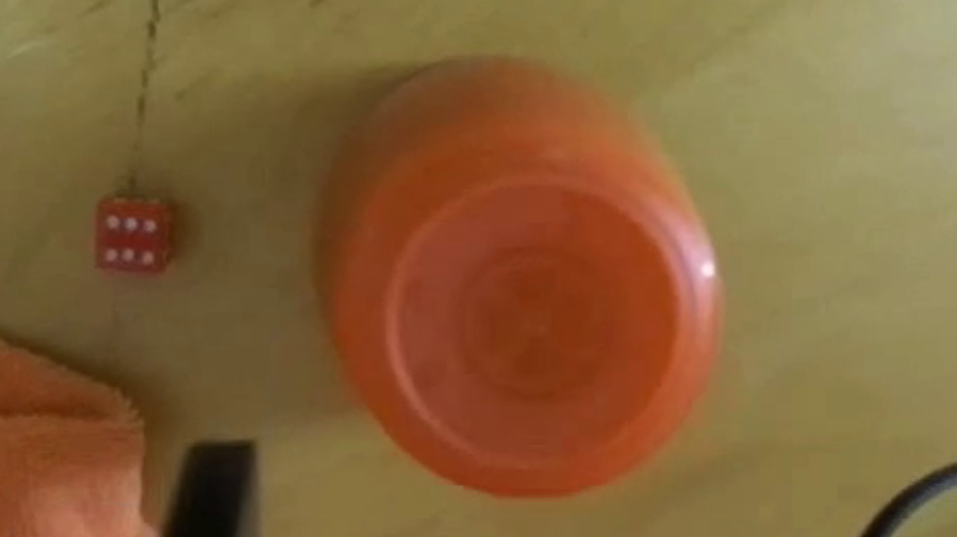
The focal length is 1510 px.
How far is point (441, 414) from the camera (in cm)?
24.6
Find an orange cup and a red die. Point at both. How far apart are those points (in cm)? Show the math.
Orange cup: at (515, 247), depth ≈ 24.0 cm
Red die: at (130, 241), depth ≈ 32.5 cm
Difference in the image plane ≈ 7.5 cm
Depth difference = 32.5 - 24.0 = 8.5 cm
Distance = sqrt(difference in the image plane^2 + depth difference^2) = sqrt(7.5^2 + 8.5^2) = 11.3 cm
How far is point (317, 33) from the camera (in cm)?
33.0
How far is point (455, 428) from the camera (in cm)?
24.7
